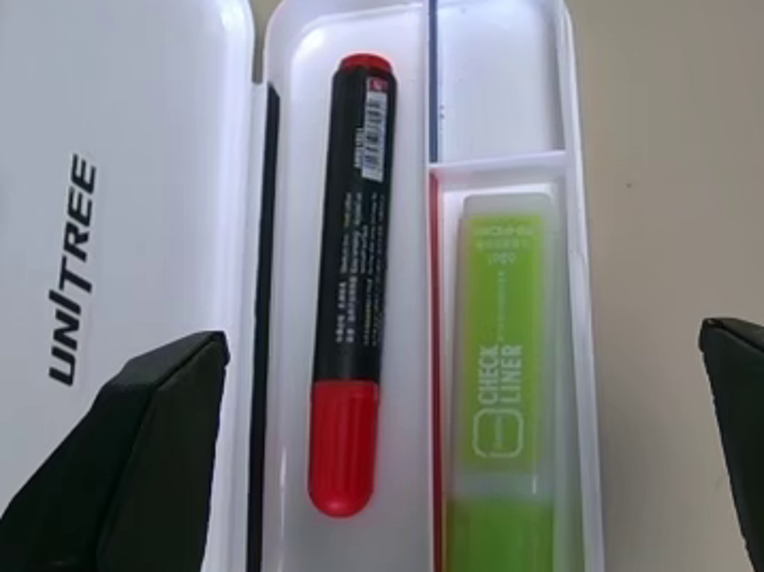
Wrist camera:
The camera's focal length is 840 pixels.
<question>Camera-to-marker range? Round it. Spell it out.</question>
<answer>twenty-two centimetres</answer>
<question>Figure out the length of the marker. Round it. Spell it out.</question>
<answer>thirteen centimetres</answer>
